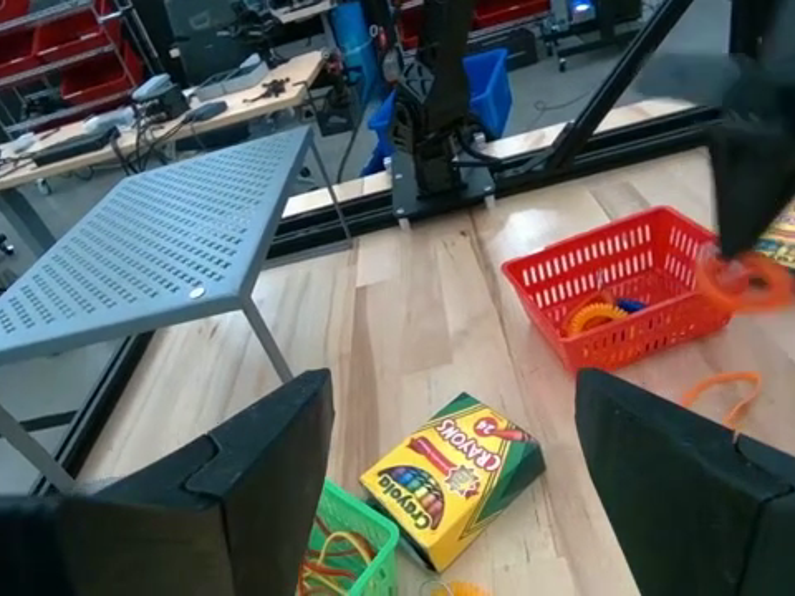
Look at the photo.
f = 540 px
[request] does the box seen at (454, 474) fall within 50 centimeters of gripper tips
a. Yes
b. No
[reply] a
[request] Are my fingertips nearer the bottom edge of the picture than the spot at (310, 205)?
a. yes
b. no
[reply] a
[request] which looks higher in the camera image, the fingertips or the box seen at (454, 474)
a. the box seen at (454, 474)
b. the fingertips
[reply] b
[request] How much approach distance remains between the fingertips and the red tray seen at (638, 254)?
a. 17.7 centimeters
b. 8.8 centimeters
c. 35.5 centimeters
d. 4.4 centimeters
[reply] c
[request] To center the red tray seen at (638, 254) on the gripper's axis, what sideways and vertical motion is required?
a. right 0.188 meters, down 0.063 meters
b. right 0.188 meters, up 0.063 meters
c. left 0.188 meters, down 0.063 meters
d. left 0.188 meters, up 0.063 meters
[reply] a
